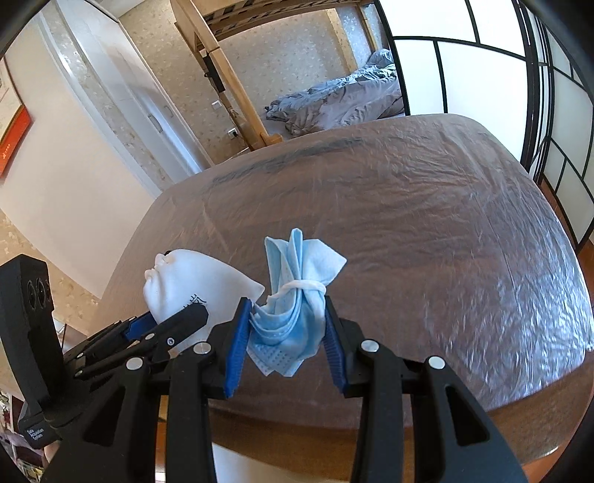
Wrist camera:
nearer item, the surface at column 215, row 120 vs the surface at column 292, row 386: the surface at column 292, row 386
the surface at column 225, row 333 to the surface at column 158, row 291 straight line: 9.8 centimetres
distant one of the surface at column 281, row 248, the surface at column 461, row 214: the surface at column 461, row 214
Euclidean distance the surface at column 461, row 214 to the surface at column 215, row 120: 267.2 centimetres
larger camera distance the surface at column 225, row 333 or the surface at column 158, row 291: the surface at column 158, row 291
